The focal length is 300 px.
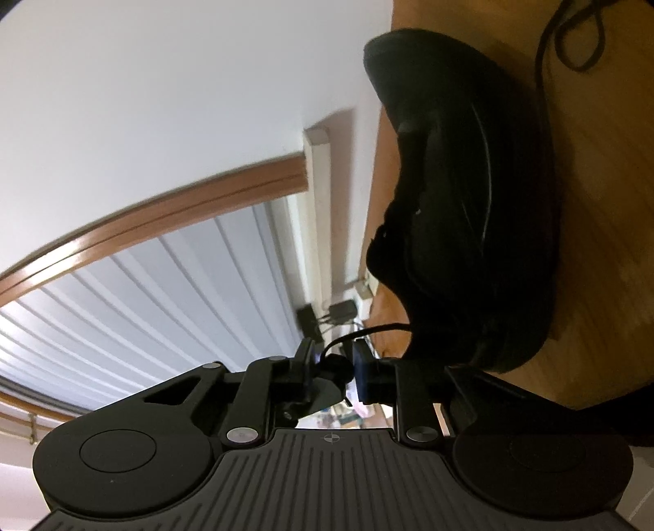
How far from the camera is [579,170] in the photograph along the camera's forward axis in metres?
0.14

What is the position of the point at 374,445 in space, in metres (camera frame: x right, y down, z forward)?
(0.008, 0.033, 0.054)

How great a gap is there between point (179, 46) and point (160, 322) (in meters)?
0.75

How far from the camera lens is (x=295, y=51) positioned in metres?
0.27

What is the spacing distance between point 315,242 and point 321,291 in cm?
18.4

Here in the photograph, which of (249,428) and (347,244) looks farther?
(347,244)

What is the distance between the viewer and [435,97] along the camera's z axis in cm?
17.4

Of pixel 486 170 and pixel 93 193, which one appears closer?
pixel 486 170

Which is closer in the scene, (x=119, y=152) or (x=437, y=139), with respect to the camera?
(x=437, y=139)

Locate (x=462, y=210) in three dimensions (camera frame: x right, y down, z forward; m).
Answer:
(0.082, -0.042, 0.181)

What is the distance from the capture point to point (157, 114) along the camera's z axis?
269 mm

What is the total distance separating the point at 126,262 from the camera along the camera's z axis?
0.53 metres

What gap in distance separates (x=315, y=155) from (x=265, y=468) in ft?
1.22

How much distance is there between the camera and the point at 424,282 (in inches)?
7.87

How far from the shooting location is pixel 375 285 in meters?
0.67

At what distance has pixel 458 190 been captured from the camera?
0.18 m

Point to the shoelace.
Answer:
(368,330)

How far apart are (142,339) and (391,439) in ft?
3.29
